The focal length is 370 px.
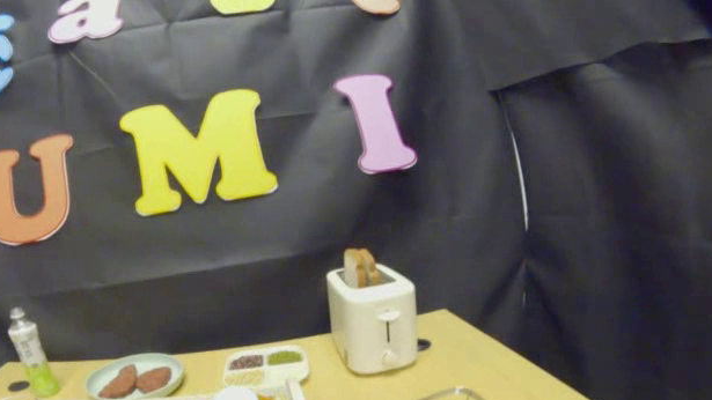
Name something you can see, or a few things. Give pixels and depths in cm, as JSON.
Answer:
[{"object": "green bottle", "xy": [30, 353], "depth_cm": 41.9}, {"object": "white toaster", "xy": [373, 319], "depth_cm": 57.3}]

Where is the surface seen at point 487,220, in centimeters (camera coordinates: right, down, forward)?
(39.6, 5.1, 105.4)

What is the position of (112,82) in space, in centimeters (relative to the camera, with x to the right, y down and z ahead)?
(-58.7, -38.6, 77.8)

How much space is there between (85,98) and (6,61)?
13.98 inches

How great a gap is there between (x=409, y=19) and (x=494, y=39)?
0.907 ft

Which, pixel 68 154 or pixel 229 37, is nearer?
pixel 68 154

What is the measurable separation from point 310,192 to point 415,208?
0.951 feet

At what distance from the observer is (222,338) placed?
2.644ft

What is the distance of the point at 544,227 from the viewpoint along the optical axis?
1004 millimetres

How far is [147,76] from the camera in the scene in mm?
812

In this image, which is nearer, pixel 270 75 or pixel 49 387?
pixel 49 387

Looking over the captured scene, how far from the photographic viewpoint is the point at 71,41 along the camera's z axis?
0.735m

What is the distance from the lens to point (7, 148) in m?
0.654

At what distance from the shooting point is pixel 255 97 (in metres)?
0.903

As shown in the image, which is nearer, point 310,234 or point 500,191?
point 310,234

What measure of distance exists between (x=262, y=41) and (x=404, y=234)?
2.321ft

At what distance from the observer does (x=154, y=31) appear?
2.714 feet

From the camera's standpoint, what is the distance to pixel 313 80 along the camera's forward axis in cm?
95.7
